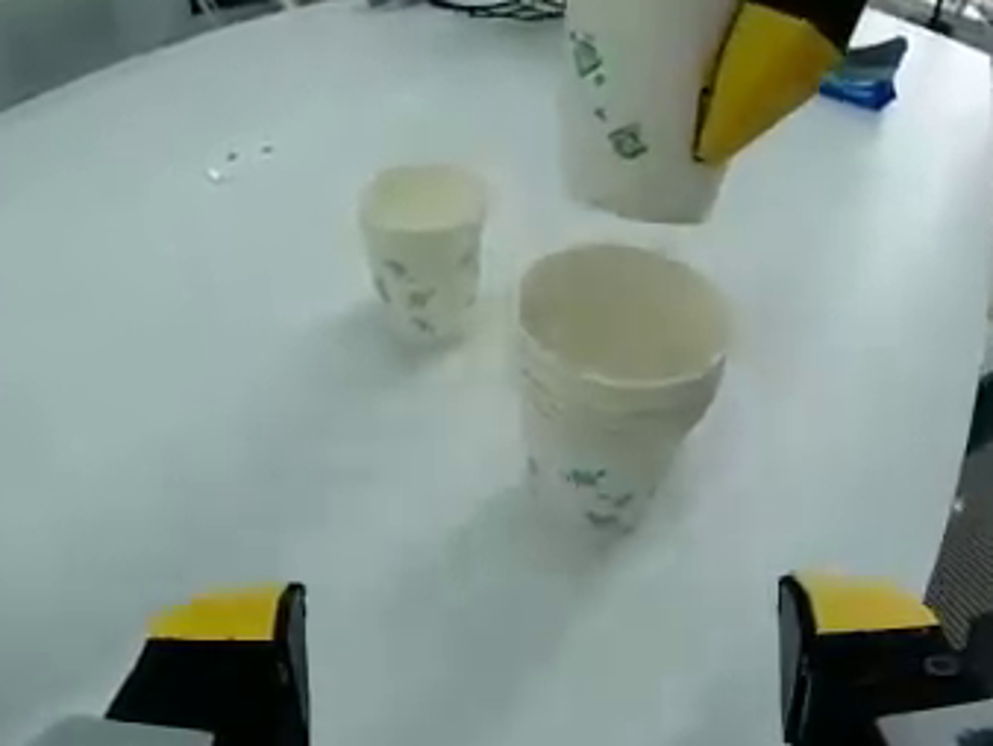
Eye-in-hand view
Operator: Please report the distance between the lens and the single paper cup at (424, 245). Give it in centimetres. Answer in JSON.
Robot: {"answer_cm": 30}
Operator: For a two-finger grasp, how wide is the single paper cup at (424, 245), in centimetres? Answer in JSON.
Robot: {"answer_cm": 6}
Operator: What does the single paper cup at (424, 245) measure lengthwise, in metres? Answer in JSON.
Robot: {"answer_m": 0.10}
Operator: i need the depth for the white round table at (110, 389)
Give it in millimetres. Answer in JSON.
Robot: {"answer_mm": 295}
